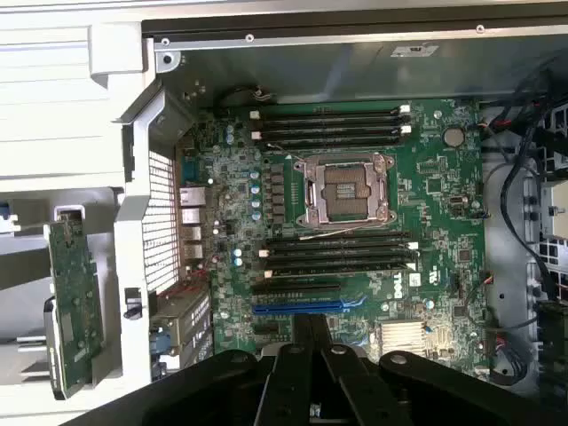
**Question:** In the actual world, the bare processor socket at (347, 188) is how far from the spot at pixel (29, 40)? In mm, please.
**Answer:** 374 mm

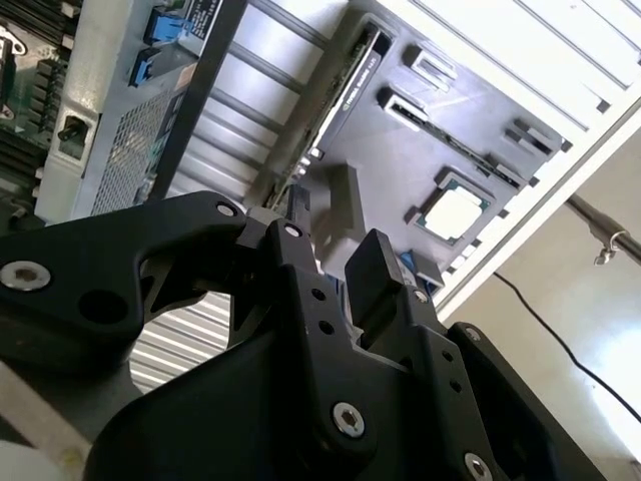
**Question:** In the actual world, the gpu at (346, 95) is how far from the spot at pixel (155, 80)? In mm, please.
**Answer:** 114 mm

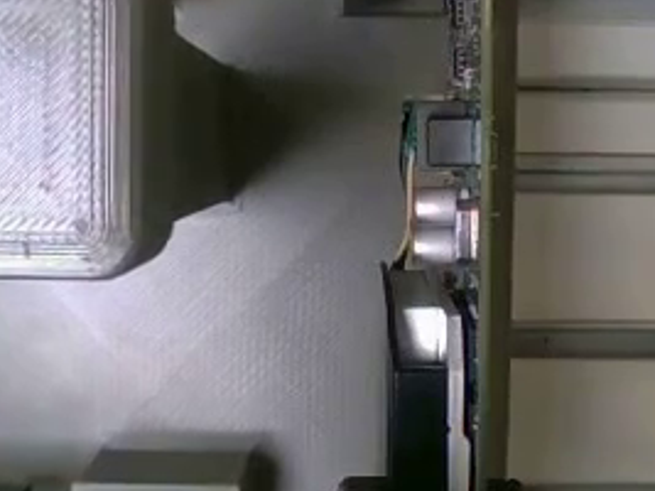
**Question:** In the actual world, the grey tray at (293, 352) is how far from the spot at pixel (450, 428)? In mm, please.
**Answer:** 75 mm

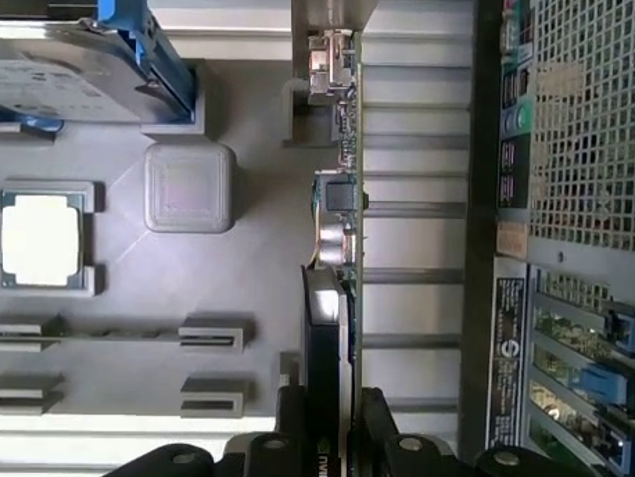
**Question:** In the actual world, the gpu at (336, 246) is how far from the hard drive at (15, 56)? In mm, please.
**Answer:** 125 mm

